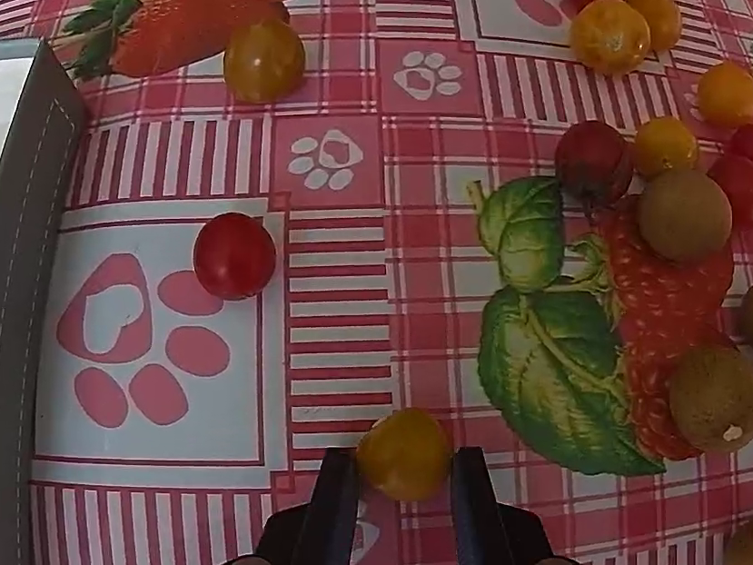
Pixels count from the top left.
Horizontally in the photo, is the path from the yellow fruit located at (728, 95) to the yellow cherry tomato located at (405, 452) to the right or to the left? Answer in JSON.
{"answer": "left"}
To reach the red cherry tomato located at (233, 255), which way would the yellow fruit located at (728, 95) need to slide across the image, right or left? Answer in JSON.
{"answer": "left"}
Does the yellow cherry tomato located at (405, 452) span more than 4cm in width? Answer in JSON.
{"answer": false}
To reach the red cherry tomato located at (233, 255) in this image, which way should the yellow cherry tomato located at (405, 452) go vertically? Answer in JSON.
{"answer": "up"}
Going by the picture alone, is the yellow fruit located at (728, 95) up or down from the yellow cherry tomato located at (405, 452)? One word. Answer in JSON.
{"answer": "up"}
